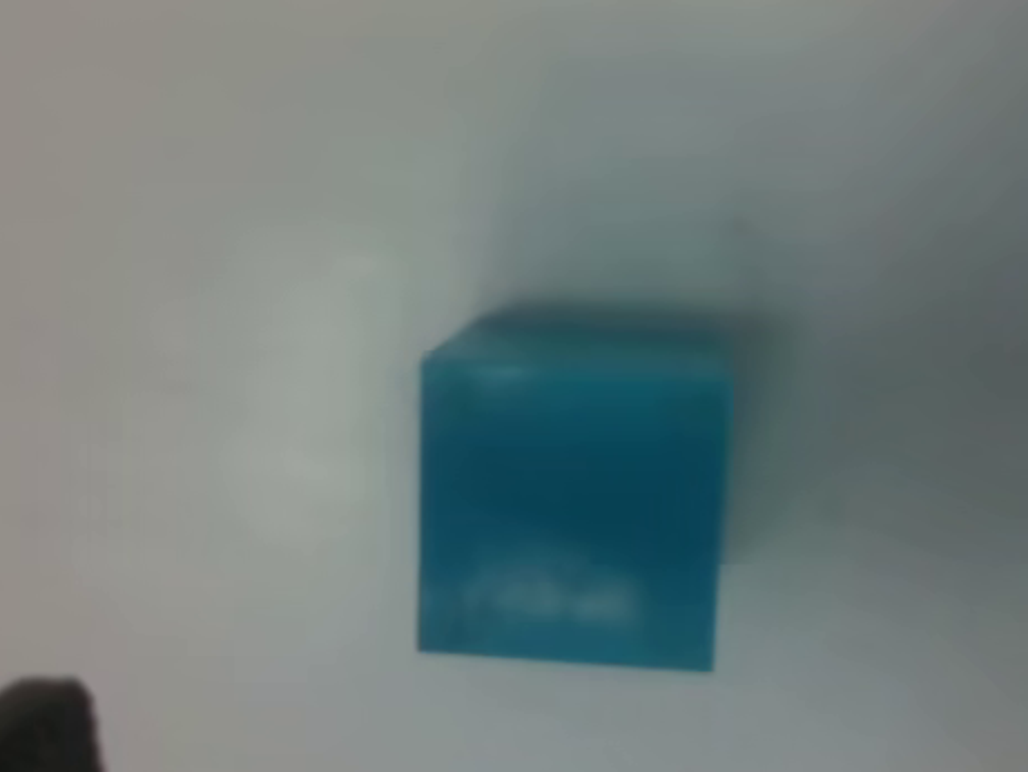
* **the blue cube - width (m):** 0.039
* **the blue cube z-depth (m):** 0.175
